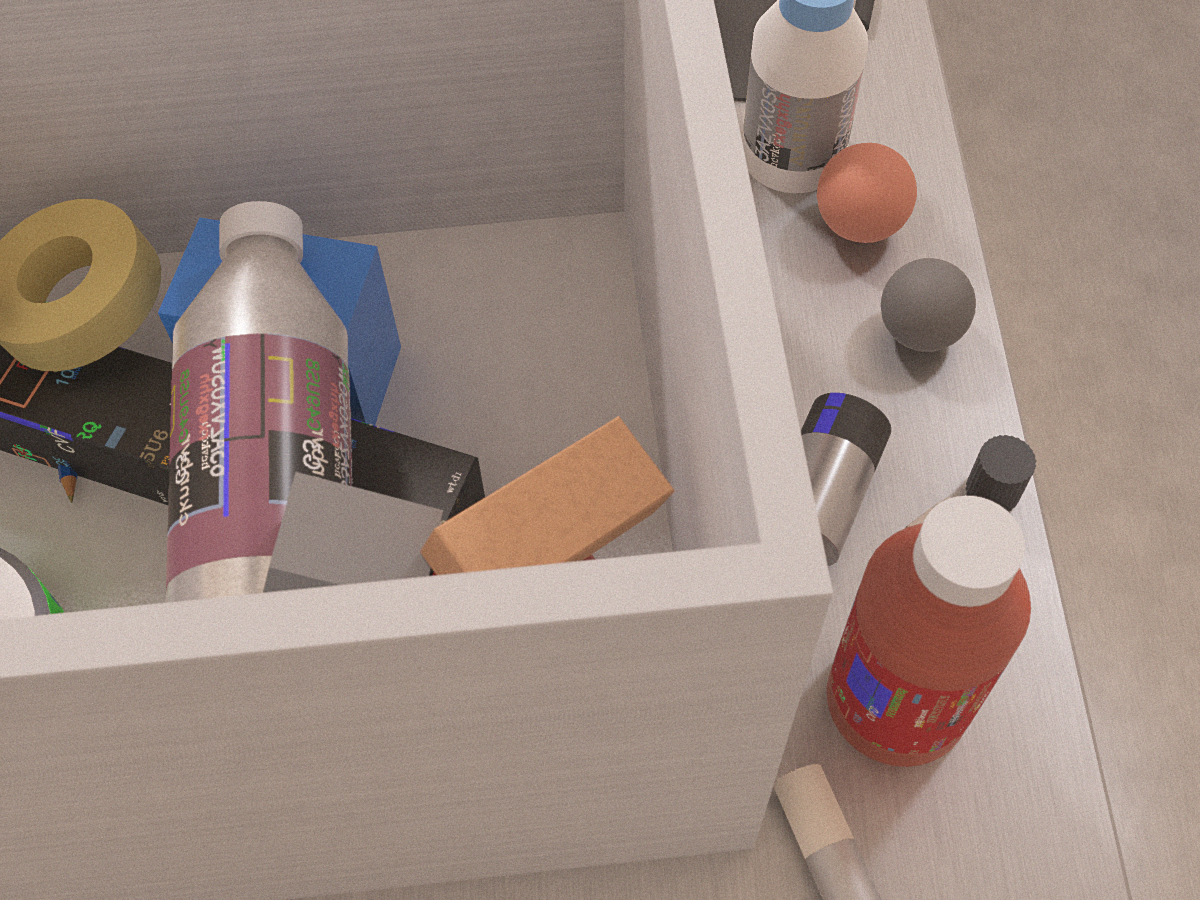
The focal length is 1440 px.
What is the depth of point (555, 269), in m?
0.63
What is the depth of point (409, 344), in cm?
61.2
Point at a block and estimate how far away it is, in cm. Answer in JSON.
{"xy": [347, 537], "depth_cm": 42.3}
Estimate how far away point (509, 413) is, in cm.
59.4
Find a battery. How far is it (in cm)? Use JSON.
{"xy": [842, 461], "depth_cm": 54.7}
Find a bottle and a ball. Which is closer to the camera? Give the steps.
Bottle: at (251, 405), depth: about 47.0 cm
Ball: at (928, 304), depth: about 57.9 cm
Comparison: 47.0 < 57.9
Closer to the camera: bottle
